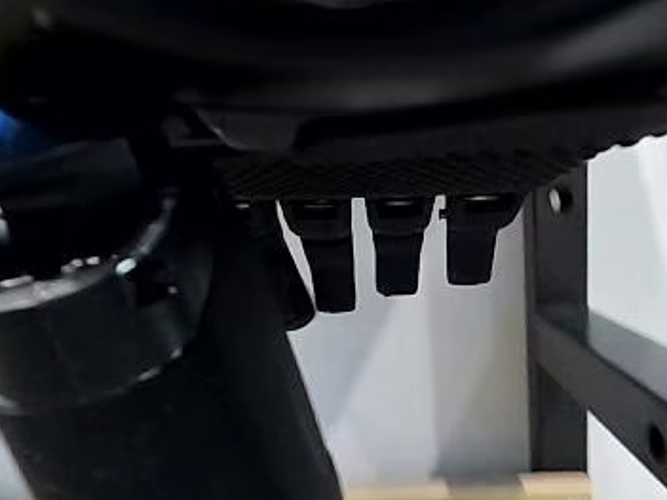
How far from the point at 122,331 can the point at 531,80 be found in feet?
0.140

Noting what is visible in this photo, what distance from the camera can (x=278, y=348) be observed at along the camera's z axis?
0.227 ft

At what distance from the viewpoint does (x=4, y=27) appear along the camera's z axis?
49 millimetres

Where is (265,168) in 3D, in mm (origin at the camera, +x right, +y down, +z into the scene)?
(-8, -9, 69)

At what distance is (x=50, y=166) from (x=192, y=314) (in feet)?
0.064

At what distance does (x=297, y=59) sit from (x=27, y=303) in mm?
32

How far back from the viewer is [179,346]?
0.057 m

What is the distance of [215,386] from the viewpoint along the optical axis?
60 mm

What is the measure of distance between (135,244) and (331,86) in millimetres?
24

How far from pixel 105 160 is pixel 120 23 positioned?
0.015m

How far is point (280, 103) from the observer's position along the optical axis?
53 millimetres

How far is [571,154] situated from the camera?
2.65 inches

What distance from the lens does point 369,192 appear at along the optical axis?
0.079 metres

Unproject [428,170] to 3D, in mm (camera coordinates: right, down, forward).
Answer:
(11, -9, 71)

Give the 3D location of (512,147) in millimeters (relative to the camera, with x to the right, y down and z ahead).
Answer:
(19, -11, 64)

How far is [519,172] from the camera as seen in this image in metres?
0.073

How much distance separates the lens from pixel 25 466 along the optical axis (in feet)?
0.194
